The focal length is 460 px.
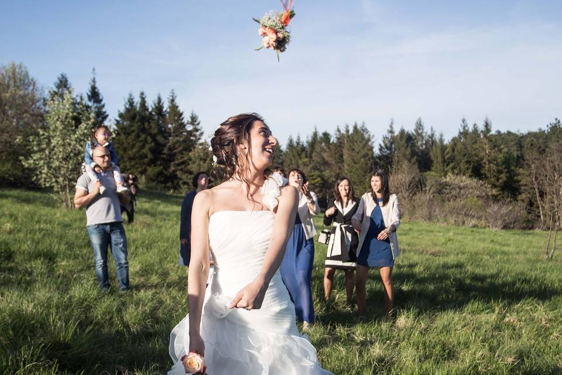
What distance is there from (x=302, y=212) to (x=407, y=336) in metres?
2.28

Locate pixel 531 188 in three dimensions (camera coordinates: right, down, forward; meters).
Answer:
(23.05, 0.13, 42.38)

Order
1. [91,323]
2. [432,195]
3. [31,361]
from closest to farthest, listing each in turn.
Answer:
[31,361]
[91,323]
[432,195]

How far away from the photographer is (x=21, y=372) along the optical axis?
3328 millimetres

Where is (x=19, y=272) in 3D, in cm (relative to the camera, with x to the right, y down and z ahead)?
(-426, 139, 752)

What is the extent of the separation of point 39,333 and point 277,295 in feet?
8.57

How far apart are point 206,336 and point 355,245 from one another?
5.08 metres

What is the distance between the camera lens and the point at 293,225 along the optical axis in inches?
93.2

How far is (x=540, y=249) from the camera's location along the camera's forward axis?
17.1 m

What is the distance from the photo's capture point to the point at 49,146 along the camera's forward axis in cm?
1952

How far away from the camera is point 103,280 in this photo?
6.46 m

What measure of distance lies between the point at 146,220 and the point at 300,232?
32.7ft

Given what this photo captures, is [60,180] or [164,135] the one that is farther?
[164,135]

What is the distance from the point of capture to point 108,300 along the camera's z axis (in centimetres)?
547

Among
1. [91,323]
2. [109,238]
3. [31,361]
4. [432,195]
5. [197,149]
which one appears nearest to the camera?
[31,361]

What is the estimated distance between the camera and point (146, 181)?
182 feet

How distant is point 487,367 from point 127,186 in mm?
5366

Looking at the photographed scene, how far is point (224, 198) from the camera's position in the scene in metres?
2.44

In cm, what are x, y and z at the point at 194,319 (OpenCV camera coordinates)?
(-42, 64, 224)

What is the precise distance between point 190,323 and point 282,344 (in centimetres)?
47

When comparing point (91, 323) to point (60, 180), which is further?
point (60, 180)

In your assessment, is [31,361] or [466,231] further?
[466,231]

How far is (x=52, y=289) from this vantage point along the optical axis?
18.1 feet
